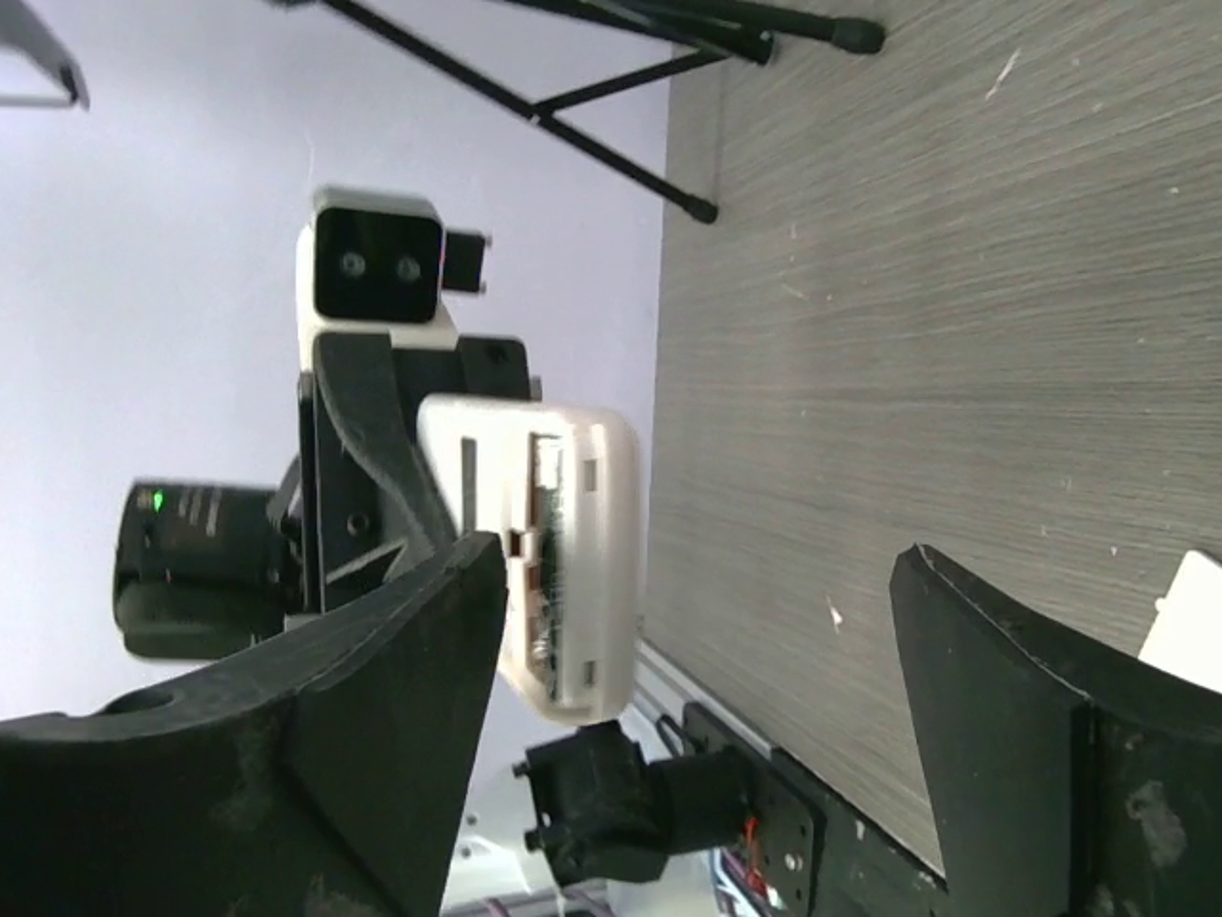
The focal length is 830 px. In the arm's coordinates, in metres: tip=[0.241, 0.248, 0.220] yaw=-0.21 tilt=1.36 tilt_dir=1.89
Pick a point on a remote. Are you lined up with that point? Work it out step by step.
Remote: at (550, 535)
Going straight down, the gripper lands at: (697, 554)
Gap right in the picture ≈ -0.001 m
Gap up in the picture ≈ 0.003 m
Picture right, in the arm's axes = (cos(yaw), sin(yaw)) = (cos(-0.21), sin(-0.21)) = (0.978, -0.208)
Picture up, in the arm's axes = (-sin(yaw), cos(yaw)) = (0.208, 0.978)
Move = gap right × picture right + gap up × picture up = -0.001 × (0.978, -0.208) + 0.003 × (0.208, 0.978) = (0.000, 0.003) m
Target = tip + move = (0.241, 0.248) + (0.000, 0.003) = (0.241, 0.251) m
Distance to move = √(0.000² + 0.003²) = 0.003 m
Lined up (within 0.02 m)? 0.003 < 0.02, so yes
